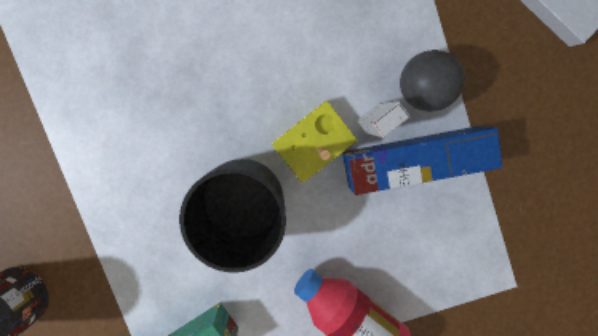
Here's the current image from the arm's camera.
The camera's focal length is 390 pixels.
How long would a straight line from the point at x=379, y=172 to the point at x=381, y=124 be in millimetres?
55 mm
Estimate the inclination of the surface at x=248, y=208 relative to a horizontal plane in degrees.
0 degrees
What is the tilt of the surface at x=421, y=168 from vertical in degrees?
90 degrees
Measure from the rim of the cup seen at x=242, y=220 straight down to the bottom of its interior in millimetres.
79 mm
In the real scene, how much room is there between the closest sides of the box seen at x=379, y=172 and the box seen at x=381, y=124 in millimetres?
14 mm
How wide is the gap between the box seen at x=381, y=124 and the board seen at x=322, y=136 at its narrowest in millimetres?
13 mm
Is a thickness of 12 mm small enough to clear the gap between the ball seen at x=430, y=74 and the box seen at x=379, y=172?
Yes
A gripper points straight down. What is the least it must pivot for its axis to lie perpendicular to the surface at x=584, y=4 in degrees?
0 degrees
